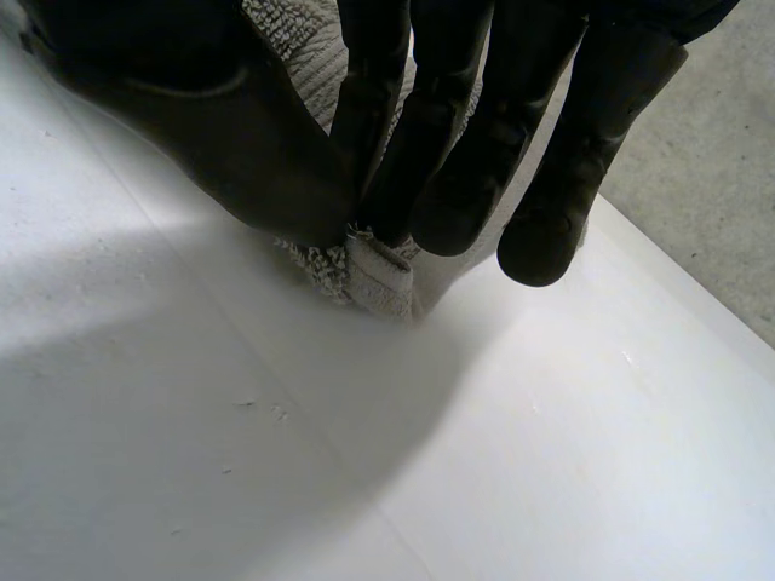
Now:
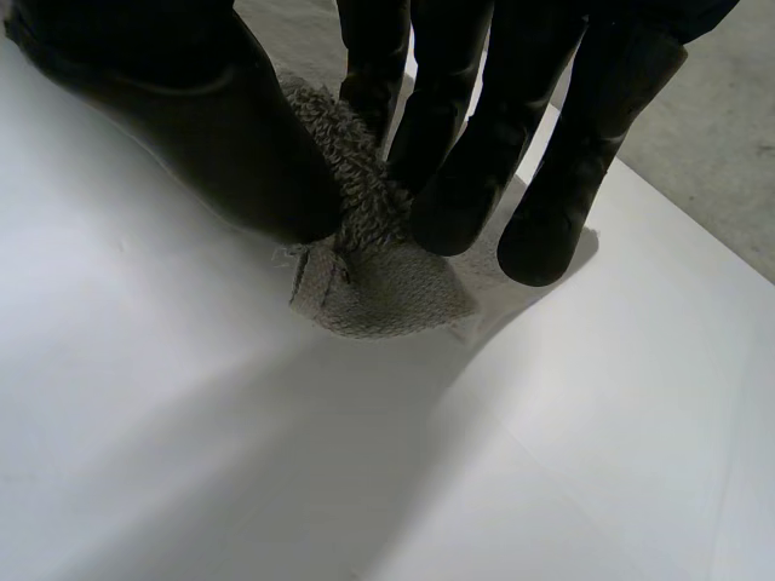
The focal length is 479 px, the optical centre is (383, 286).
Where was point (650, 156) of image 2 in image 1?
[648, 203]
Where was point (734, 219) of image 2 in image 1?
[743, 282]
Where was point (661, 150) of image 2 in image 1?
[661, 196]
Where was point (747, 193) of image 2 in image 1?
[760, 252]
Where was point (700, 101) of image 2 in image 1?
[709, 142]
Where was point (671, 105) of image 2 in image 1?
[675, 146]
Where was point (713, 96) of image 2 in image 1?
[725, 138]
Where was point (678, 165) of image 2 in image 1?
[680, 215]
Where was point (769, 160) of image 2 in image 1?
out of view
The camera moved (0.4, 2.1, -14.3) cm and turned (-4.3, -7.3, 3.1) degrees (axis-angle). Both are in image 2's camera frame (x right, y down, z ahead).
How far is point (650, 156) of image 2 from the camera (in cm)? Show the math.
Match in image 1: (648, 203)
Lens distortion: small
Without the rotation = (648, 203) rotated by (4.3, 7.3, -3.1) degrees = (734, 139)
Disparity in x = 734 − 650 = 84 px
Pixels from centre = 734 − 383 = 351 px
Depth = (focal length × move right − pixels from centre × move ahead) ÷ disparity = (479 × 0.4 − 351 × (-14.3)) ÷ 84 = (191.6 − (-5019.3)) ÷ 84 = 5210.9 ÷ 84 = 62.0 cm
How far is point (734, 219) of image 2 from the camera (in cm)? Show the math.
Match in image 1: (743, 282)
Lens distortion: small
Without the rotation = (743, 282) rotated by (4.3, 7.3, -3.1) degrees = (850, 220)
Disparity in x = 850 − 734 = 116 px
Pixels from centre = 850 − 383 = 467 px
Depth = (focal length × move right − pixels from centre × move ahead) ÷ disparity = (479 × 0.4 − 467 × (-14.3)) ÷ 116 = (191.6 − (-6678.1)) ÷ 116 = 6869.7 ÷ 116 = 59.2 cm
